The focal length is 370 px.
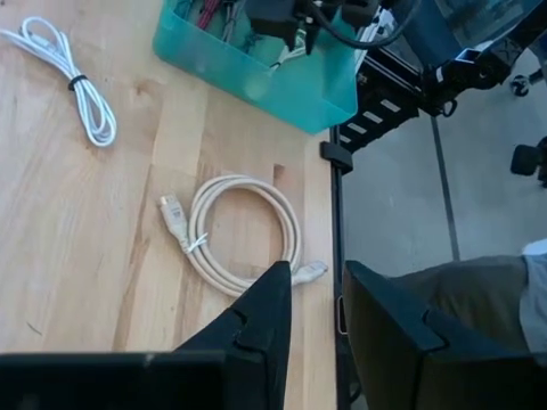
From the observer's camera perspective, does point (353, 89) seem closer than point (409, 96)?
Yes

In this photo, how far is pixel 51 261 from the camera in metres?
0.287

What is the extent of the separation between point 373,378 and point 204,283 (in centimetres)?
28.6

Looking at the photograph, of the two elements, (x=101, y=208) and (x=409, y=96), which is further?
(x=409, y=96)

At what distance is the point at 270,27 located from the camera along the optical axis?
0.358 m

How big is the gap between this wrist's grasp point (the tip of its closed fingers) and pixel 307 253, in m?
0.325

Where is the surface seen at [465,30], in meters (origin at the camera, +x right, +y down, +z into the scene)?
(1.168, -1.063, 2.211)

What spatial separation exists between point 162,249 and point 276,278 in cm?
26.8

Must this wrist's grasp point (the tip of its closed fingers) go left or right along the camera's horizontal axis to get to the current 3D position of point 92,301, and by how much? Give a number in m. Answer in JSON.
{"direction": "left", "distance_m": 0.156}

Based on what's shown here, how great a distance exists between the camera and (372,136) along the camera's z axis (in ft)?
2.592

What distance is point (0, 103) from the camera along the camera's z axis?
0.305 metres

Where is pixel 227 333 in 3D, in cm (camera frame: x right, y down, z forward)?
(-0.8, 2.2, 6.4)

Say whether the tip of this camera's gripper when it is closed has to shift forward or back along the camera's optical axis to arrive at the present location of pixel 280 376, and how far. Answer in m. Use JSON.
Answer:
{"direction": "back", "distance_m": 0.034}

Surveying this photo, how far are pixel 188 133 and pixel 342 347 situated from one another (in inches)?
11.43

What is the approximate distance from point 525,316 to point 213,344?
88.5 centimetres

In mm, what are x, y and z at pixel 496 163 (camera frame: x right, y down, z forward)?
(1753, -327, 2852)

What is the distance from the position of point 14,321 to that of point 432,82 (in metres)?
0.721

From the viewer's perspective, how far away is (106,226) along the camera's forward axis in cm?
31.8

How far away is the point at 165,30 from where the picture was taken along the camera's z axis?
376 mm

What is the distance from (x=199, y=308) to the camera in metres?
0.338

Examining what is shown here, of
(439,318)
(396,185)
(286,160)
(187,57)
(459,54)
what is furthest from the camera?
(396,185)

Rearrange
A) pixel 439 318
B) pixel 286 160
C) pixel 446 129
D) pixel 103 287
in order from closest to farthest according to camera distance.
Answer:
pixel 439 318 → pixel 103 287 → pixel 286 160 → pixel 446 129

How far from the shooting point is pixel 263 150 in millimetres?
450

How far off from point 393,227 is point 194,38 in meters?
1.683

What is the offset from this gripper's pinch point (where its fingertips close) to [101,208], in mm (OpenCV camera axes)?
(-161, -17, 212)

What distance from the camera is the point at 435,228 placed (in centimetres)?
209.1

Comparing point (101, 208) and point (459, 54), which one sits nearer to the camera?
point (101, 208)
